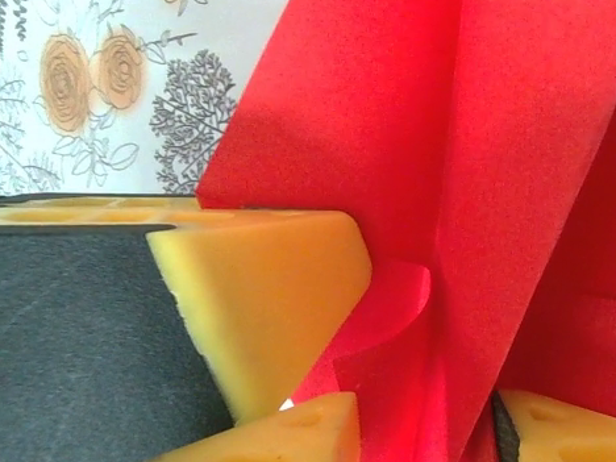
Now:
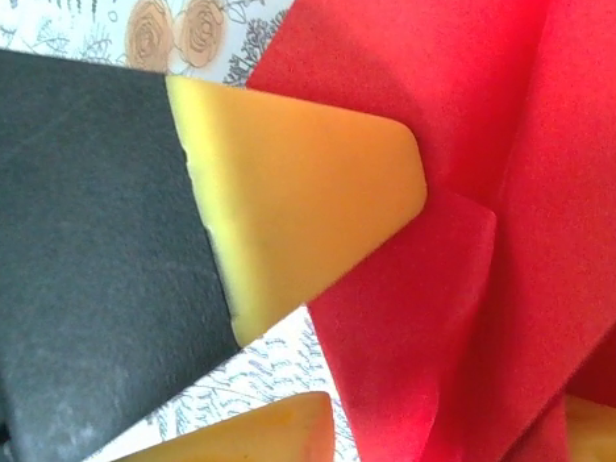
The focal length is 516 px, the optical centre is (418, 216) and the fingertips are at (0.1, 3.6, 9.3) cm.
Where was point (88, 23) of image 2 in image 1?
out of view
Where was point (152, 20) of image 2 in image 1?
[65, 60]
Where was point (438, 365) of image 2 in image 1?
[396, 402]
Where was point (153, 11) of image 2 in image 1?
[66, 50]
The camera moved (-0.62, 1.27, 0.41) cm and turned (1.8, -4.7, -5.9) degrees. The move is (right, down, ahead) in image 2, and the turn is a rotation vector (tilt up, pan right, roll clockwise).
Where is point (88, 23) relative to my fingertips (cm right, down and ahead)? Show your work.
Match in image 1: out of view, so can't triangulate
Estimated depth ≈ 24.9 cm
Right of the camera ≈ -16.2 cm
Down from the camera ≈ -9.5 cm
Offset = (right, down, depth) - fingertips = (-16.2, -9.5, 24.9) - (0.1, 3.6, 9.3) = (-16.3, -13.1, 15.6) cm
Would closing now pinch that exact spot? no
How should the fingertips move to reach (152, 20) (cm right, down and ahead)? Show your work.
Match in image 1: (65, 60)
Lens distortion: small
Corrected for the turn = (65, 60) rotated by (-1.8, 4.7, 5.9) degrees = (143, 53)
Parallax in y = 53 - 20 = 33 px
Pixels from centre = 53 - 216 = -163 px
Depth = (focal length × move down - pixels from centre × move ahead) / parallax = (516 × 1.27 - (-163) × 0.41) / 33 = (655.32 - (-66.83)) / 33 = 722.15 / 33 = 21.9 cm
Right of the camera ≈ -11.5 cm
Down from the camera ≈ -8.4 cm
Offset = (right, down, depth) - fingertips = (-11.5, -8.4, 21.9) - (0.1, 3.6, 9.3) = (-11.6, -12.0, 12.6) cm
Would closing now pinch that exact spot? no
